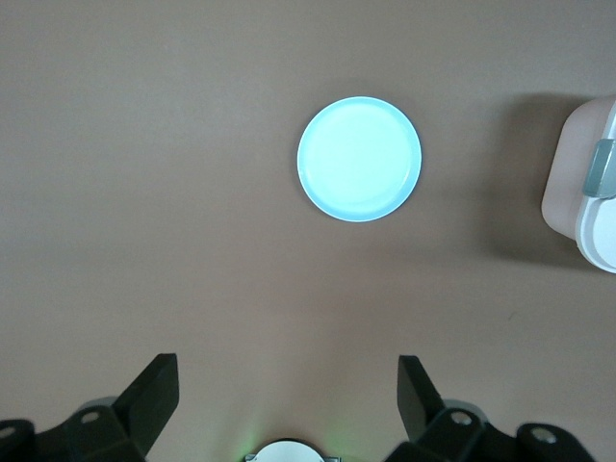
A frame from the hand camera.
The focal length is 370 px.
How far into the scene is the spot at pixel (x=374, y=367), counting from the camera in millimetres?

664 millimetres

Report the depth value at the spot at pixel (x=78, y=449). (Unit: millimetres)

91 millimetres

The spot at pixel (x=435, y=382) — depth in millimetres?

665 millimetres

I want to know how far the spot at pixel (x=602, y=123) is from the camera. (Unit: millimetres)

438 millimetres

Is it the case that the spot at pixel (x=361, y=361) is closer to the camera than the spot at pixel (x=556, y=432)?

Nope

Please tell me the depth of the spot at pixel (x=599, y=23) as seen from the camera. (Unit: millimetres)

517 millimetres

